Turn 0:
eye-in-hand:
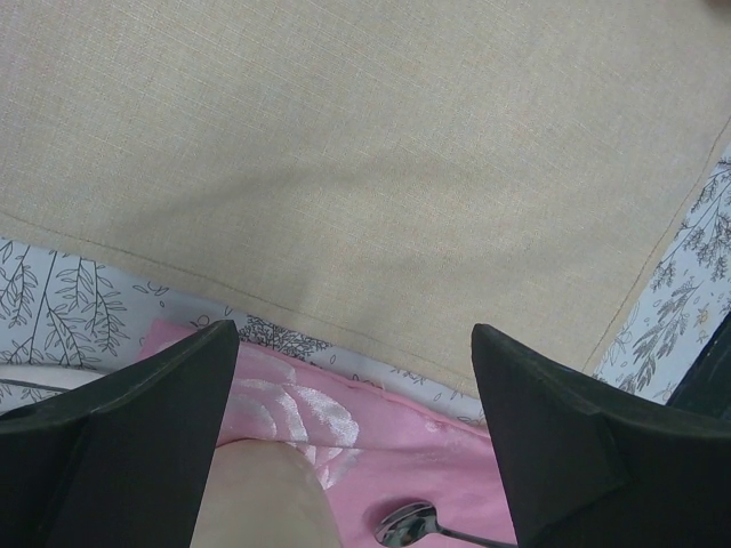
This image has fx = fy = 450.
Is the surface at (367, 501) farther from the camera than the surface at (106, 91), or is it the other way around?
surface at (367, 501)
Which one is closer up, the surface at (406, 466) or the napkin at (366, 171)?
napkin at (366, 171)
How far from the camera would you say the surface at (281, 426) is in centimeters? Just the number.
22.8
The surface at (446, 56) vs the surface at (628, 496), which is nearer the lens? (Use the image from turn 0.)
surface at (628, 496)
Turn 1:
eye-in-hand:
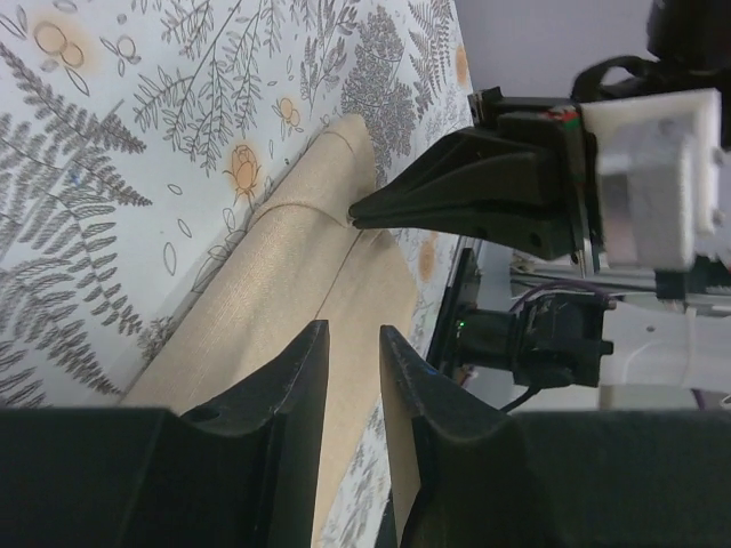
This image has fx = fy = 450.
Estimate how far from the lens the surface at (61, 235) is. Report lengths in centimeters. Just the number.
13.3
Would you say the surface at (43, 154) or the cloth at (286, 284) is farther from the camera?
cloth at (286, 284)
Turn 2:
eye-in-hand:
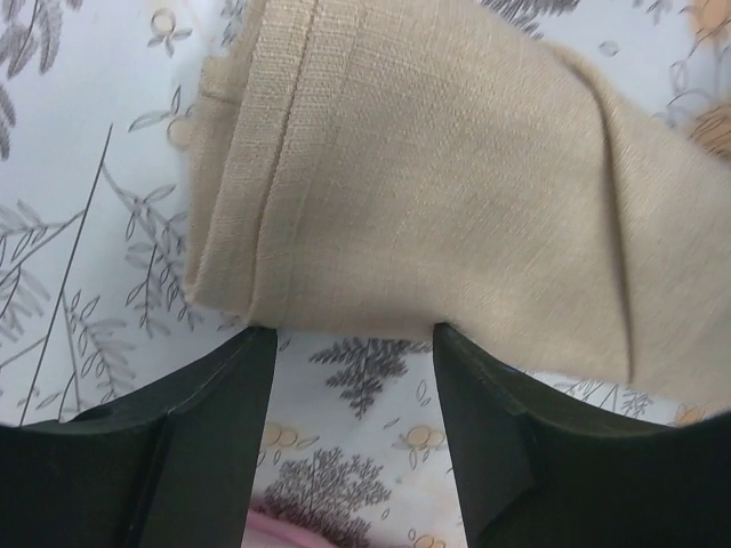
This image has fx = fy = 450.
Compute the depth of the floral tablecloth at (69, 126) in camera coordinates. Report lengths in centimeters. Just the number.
12.0
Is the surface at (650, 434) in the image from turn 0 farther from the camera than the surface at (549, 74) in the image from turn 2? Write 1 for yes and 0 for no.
0
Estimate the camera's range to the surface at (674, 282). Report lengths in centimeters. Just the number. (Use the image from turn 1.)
14.6
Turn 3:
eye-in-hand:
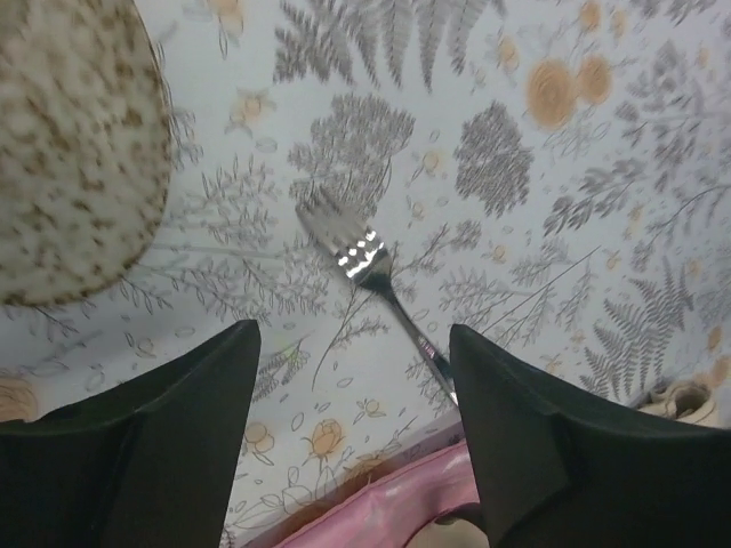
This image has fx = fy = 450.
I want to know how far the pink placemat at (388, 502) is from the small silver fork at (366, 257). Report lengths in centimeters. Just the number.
13.0
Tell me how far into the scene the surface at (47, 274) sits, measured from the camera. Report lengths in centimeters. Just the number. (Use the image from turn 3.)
16.4
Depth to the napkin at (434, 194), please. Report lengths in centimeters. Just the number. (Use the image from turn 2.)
13.3
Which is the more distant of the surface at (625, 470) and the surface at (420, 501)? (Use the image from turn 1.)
surface at (420, 501)
